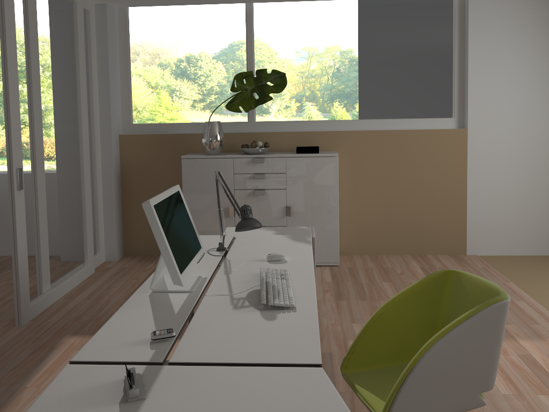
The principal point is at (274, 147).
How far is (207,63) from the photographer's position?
5.01 m

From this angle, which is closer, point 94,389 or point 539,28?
point 94,389

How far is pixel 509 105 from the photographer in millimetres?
4743

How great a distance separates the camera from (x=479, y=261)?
465 cm

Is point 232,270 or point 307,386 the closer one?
point 307,386

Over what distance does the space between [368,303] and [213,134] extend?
6.91ft

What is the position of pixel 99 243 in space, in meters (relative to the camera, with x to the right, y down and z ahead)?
(-1.77, 0.97, 4.78)

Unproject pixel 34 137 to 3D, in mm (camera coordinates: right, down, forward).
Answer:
(-1825, -80, 3581)

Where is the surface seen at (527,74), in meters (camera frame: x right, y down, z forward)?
(2.53, -0.73, 4.72)

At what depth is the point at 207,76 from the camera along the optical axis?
16.5ft

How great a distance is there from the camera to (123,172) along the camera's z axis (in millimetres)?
5024

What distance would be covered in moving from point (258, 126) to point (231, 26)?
109 cm

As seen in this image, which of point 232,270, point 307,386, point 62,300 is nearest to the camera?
point 307,386

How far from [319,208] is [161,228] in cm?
277

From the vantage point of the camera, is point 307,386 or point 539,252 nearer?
point 307,386

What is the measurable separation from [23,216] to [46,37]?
143 cm

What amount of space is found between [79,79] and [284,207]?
2.24 metres

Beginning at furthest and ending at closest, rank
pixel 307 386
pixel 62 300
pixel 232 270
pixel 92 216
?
pixel 92 216 > pixel 62 300 > pixel 232 270 > pixel 307 386

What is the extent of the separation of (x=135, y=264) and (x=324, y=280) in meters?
1.93

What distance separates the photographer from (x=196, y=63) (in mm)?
5014

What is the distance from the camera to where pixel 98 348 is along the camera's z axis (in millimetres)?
1575

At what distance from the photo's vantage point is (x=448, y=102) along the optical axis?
192 inches

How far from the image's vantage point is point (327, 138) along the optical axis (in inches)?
192
